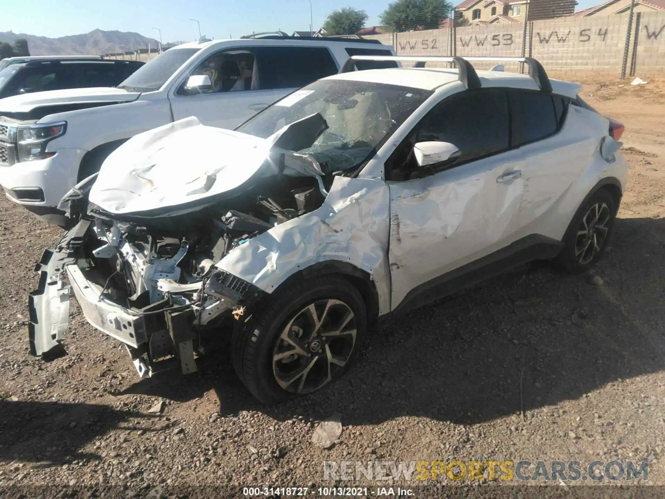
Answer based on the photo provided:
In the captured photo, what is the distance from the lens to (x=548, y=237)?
13.7 ft

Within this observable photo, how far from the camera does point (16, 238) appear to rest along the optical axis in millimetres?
5723

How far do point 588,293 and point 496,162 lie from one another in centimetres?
160

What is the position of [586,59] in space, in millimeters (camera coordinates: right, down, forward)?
(9954, -7457, 19656)

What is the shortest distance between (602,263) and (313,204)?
11.0 ft

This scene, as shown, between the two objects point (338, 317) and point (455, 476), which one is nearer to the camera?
point (455, 476)

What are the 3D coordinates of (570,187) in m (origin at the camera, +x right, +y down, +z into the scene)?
(1.98, -0.52, 4.16)

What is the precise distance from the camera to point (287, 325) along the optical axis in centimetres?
276

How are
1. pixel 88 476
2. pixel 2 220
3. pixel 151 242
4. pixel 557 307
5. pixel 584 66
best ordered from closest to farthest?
pixel 88 476, pixel 151 242, pixel 557 307, pixel 2 220, pixel 584 66

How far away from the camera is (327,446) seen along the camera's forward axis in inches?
106

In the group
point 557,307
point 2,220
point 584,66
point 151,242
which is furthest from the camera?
point 584,66

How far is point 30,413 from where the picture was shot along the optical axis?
2.92 m

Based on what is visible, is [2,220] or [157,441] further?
[2,220]

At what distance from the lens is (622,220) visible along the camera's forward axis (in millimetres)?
5812

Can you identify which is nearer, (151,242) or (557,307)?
(151,242)

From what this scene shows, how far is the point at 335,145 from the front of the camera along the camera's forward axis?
3.43 m

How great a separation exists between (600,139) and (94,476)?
4.47 metres

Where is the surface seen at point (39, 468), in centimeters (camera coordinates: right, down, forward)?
(-147, 110, 251)

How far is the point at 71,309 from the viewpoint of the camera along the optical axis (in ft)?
13.4

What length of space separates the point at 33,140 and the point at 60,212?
83cm

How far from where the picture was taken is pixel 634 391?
3115 millimetres

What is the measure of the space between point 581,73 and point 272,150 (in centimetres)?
2060

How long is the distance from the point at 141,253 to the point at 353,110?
68.9 inches
